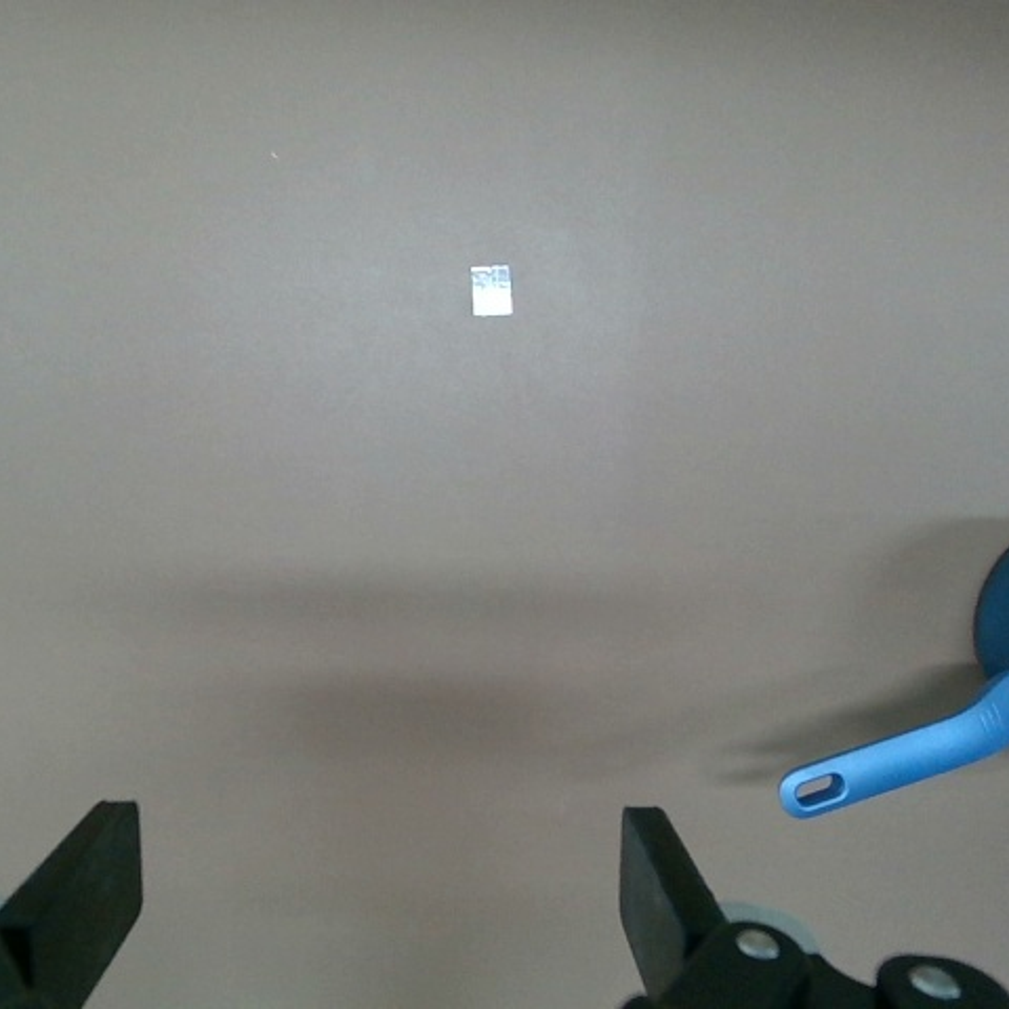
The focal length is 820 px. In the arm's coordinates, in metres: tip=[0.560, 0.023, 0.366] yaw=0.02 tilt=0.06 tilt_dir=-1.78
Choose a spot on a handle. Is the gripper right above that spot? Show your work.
Handle: at (907, 762)
Going straight down, the gripper lands at: (427, 526)
Gap right in the image ≈ 0.266 m
Gap up in the image ≈ -0.119 m
Image right, in the arm's axes = (cos(yaw), sin(yaw)) = (cos(0.02), sin(0.02)) = (1.000, 0.020)
Image up, in the arm's axes = (-sin(yaw), cos(yaw)) = (-0.020, 1.000)
Move = gap right × image right + gap up × image up = 0.266 × (1.000, 0.020) + (-0.119) × (-0.020, 1.000) = (0.268, -0.114) m
New position = tip + move = (0.560, 0.023) + (0.268, -0.114) = (0.828, -0.091) m
Length of the move = √(0.268² + (-0.114)²) = 0.291 m
Lined up (within 0.02 m)? 0.291 ≥ 0.02, so no
